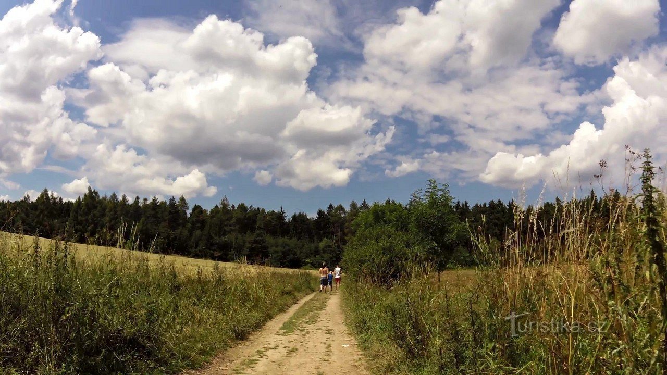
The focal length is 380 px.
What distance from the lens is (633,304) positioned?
2.51m

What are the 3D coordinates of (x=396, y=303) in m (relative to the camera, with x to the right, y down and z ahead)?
(1.16, 2.15, 7.02)

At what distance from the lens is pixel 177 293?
10203 millimetres

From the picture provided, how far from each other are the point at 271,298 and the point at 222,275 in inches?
85.6

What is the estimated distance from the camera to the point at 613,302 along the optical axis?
8.02 feet

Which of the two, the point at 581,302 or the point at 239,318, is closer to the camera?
the point at 581,302

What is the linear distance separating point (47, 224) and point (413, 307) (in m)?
6.30

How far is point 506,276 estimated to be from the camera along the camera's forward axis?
4133mm

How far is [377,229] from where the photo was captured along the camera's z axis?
18.3m

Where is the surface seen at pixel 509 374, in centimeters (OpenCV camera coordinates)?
(163, 172, 351)

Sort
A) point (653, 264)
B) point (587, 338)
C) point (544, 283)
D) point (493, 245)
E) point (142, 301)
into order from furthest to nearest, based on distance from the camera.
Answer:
point (142, 301), point (493, 245), point (544, 283), point (587, 338), point (653, 264)

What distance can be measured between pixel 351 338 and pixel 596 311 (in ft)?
24.8

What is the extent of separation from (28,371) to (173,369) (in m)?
2.08

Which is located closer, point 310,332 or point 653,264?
point 653,264

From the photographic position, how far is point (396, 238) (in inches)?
625

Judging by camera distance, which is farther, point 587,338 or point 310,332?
point 310,332

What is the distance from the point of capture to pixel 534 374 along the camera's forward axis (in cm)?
329

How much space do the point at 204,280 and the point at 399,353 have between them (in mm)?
7544

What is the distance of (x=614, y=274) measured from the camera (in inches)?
108

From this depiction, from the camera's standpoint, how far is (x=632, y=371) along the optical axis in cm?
238

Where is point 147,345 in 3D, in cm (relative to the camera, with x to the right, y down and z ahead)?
(-307, 260, 627)

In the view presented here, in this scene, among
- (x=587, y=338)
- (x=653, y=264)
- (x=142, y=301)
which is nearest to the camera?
(x=653, y=264)

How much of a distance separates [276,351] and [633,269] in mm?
6956
